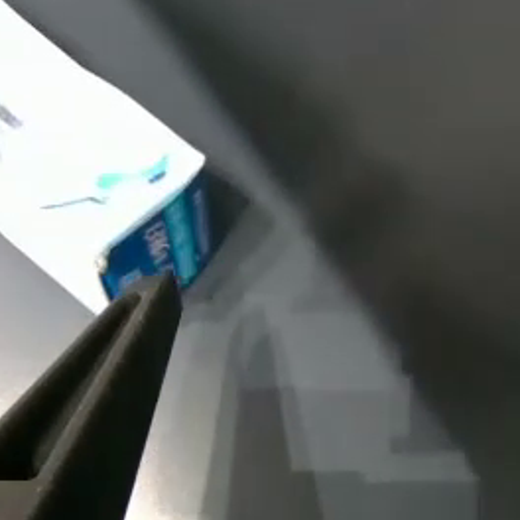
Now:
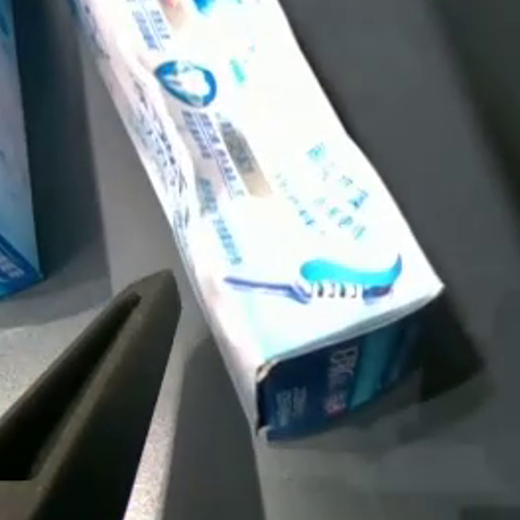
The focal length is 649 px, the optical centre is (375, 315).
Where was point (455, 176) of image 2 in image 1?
[153, 83]
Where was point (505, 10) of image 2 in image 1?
out of view
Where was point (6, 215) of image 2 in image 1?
out of view
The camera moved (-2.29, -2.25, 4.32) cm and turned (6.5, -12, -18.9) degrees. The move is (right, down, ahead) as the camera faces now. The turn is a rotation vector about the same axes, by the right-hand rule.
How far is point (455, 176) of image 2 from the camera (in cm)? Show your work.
In image 1: (153, 83)
Lens distortion: small
Without the rotation = (153, 83) rotated by (-6.5, 12, 18.9) degrees = (368, 136)
Shift in x = 368 − 455 = -87 px
Pixels from centre = 368 − 375 = -7 px
Depth = (focal length × move right − pixels from centre × move ahead) / shift = (649 × (-2.29) − (-7) × 4.32) / (-87) = (-1486.21 − (-30.24)) / (-87) = -1455.97 / (-87) = 16.7 cm
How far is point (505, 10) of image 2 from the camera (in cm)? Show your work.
In image 1: out of view, so can't triangulate
Depth by eye ≈ 18.2 cm
